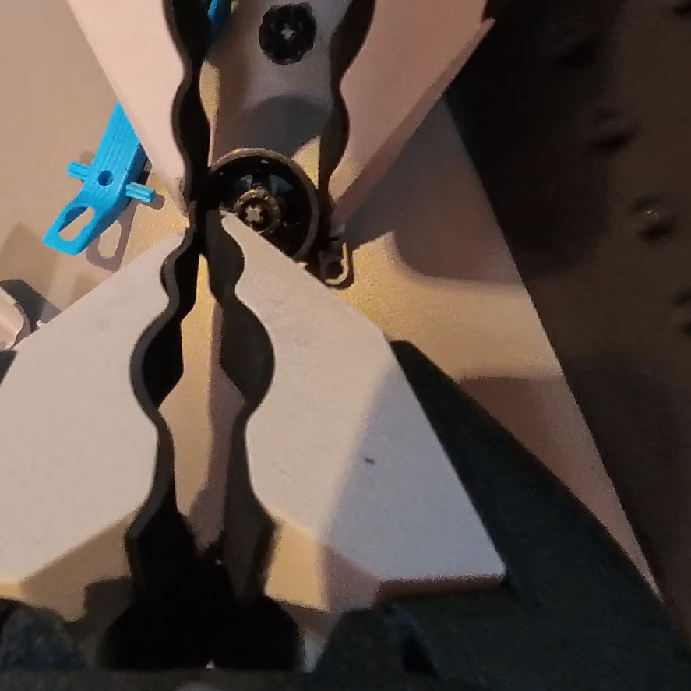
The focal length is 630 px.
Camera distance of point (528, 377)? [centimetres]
approximately 17.2 centimetres

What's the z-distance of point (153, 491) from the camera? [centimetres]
approximately 7.1 centimetres

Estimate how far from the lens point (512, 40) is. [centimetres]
approximately 15.4 centimetres

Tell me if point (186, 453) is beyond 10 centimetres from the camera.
yes

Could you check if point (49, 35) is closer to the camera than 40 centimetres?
yes

